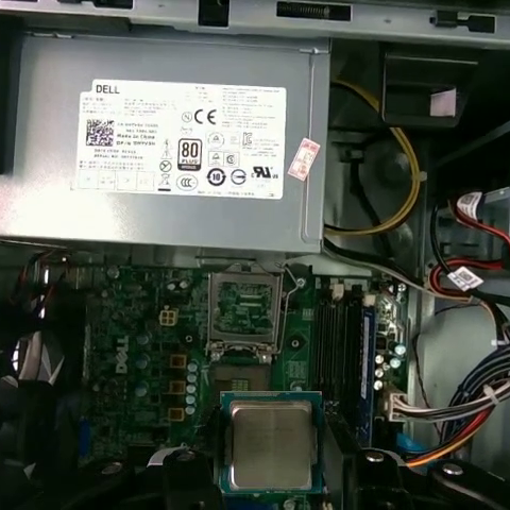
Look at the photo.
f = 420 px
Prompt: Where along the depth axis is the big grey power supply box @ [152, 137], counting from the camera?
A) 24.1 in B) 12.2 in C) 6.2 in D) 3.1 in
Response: C

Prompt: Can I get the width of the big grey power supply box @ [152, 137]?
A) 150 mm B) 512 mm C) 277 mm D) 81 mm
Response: D

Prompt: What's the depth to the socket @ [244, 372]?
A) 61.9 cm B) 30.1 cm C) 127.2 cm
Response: B

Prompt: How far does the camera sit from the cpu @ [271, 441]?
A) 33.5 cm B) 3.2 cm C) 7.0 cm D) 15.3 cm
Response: D

